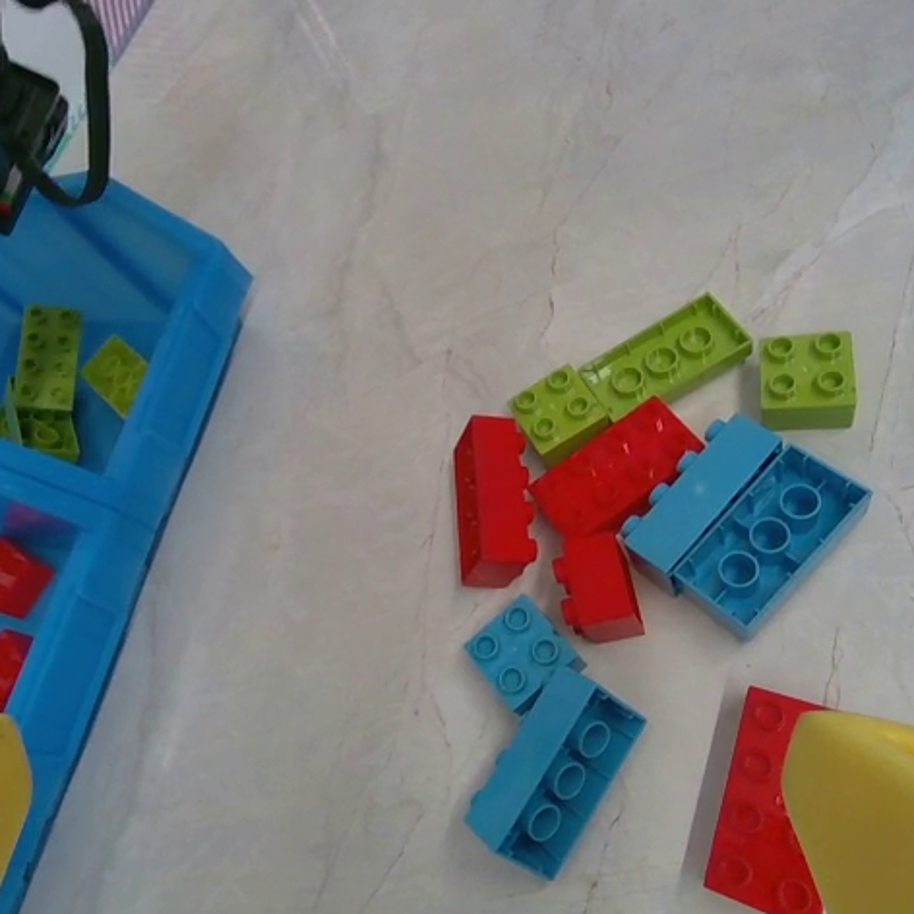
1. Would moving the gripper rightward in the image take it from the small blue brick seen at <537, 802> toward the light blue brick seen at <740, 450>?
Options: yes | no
yes
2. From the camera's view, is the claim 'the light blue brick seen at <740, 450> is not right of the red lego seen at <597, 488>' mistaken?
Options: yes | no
yes
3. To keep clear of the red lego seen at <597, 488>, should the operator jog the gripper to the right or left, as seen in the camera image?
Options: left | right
left
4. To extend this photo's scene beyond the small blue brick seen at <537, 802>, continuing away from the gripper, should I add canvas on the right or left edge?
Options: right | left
right
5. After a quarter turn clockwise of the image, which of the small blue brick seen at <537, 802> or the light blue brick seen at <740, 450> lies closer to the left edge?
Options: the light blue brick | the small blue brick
the small blue brick
